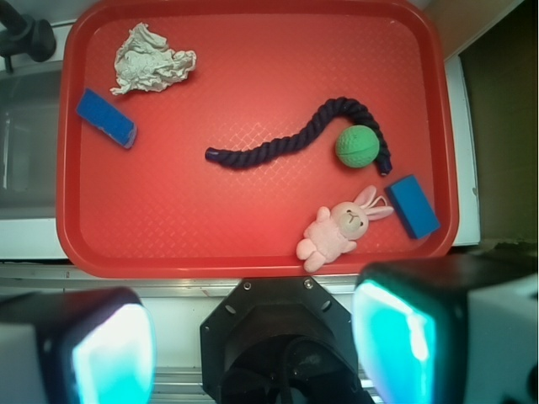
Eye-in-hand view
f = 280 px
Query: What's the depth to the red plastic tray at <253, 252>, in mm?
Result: 287 millimeters.
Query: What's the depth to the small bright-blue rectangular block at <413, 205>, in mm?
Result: 281 millimeters.
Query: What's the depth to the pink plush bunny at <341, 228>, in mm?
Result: 260 millimeters.
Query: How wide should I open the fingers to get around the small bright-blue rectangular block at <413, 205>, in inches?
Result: 1.4 inches.
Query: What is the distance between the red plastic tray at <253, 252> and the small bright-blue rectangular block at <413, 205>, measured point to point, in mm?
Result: 172 millimeters.
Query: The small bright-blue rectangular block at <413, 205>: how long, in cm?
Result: 6.5 centimeters.
